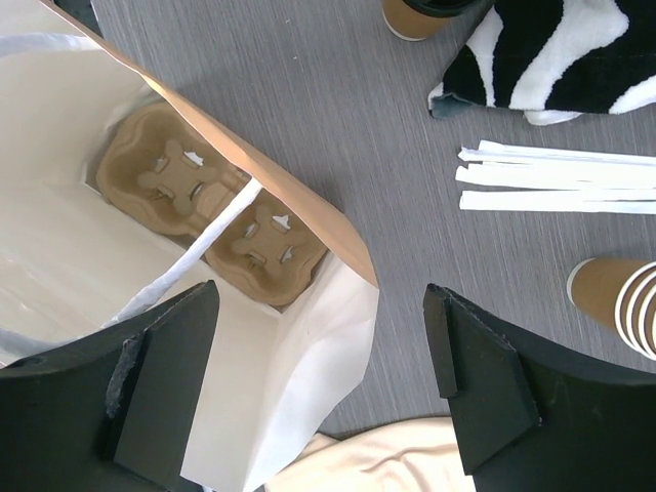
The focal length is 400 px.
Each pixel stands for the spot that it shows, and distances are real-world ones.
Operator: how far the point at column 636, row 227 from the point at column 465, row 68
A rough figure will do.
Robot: around 26 cm
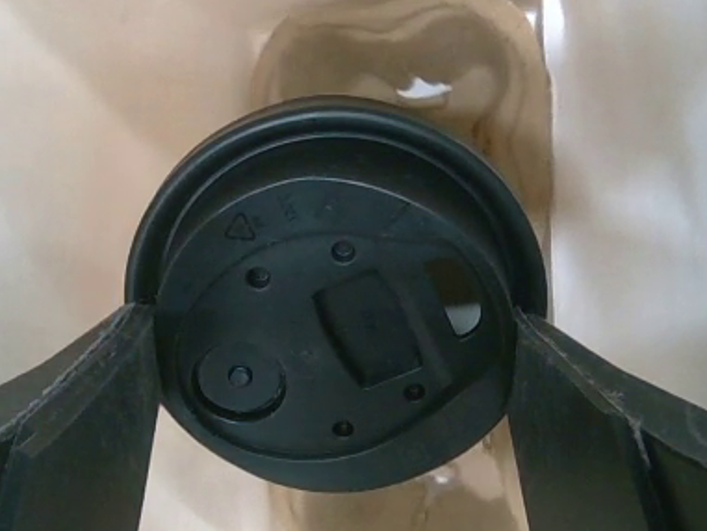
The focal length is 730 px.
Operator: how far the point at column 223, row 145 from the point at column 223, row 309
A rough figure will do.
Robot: around 3 cm
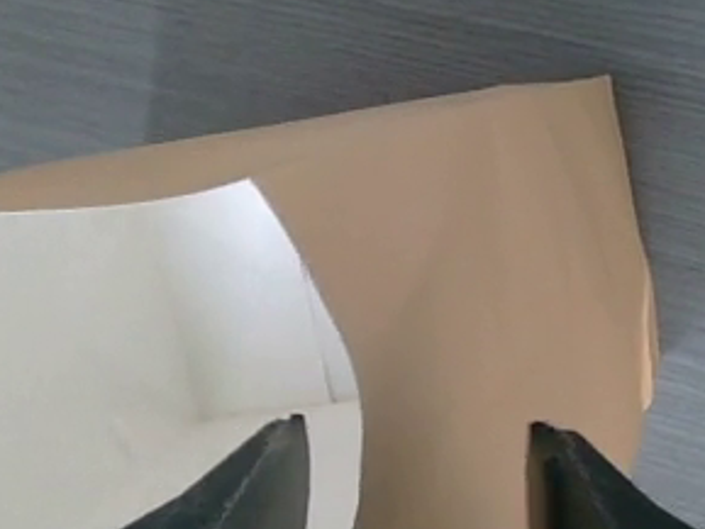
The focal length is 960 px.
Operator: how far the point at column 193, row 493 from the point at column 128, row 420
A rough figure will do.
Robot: around 28 cm
